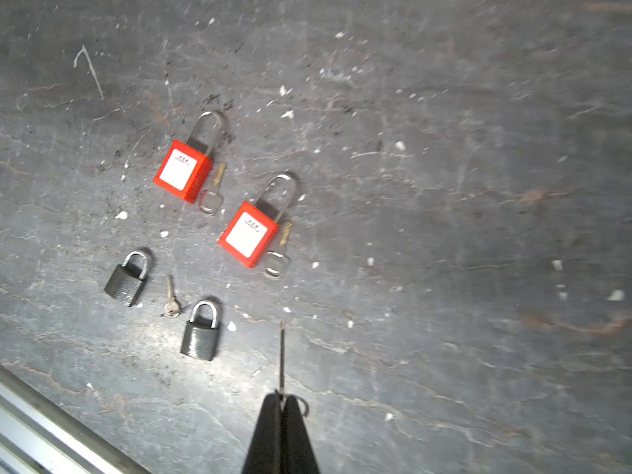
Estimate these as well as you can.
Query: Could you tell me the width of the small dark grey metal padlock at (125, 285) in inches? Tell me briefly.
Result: roughly 1.2 inches
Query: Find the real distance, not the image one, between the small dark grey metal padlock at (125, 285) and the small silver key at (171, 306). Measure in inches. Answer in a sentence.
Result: They're about 1.9 inches apart.
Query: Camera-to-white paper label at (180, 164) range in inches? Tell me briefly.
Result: Somewhere near 10.6 inches.
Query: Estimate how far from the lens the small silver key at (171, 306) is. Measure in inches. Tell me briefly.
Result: 10.9 inches from the camera.
